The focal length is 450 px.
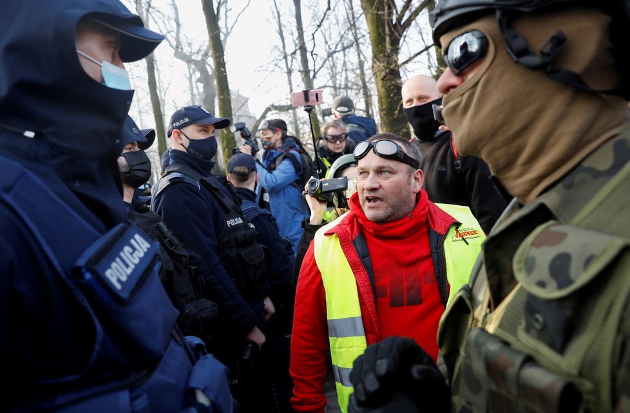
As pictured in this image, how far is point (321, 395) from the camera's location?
2.44 meters

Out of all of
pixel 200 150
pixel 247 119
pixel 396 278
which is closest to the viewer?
pixel 396 278

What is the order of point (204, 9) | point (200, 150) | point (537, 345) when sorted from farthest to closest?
point (204, 9)
point (200, 150)
point (537, 345)

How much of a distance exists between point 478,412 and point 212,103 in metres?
20.6

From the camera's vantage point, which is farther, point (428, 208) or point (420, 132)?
point (420, 132)

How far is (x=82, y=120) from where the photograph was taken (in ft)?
4.72

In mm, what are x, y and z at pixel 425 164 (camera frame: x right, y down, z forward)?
(893, -341, 3607)

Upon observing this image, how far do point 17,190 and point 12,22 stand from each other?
0.57m

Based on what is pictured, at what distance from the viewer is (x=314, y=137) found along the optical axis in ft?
18.2

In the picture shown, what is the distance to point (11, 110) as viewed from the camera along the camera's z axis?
1.35 meters

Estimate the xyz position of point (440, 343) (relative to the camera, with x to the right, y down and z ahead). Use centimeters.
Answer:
(42, 46, 150)

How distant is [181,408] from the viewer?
137cm

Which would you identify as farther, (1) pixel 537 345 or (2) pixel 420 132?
(2) pixel 420 132

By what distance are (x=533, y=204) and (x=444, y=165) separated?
2.29 meters

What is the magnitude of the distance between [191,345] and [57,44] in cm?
117

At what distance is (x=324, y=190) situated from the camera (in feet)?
10.9

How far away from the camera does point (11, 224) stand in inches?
44.6

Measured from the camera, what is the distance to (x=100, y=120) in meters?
1.51

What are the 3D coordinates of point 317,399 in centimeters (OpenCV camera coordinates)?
(2, 105, 242)

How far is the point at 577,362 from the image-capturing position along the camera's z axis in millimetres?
937

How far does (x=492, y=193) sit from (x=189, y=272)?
2.21 metres

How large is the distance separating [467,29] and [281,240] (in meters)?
3.06

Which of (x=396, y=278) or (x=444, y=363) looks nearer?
(x=444, y=363)
